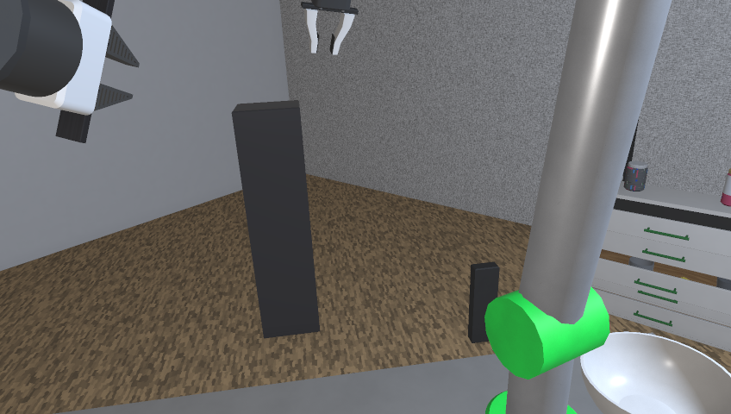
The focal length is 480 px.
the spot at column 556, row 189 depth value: 35.5 centimeters
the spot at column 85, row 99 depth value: 32.9 centimeters
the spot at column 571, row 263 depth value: 37.1 centimeters
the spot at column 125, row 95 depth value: 38.2 centimeters
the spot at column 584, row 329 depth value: 40.5 centimeters
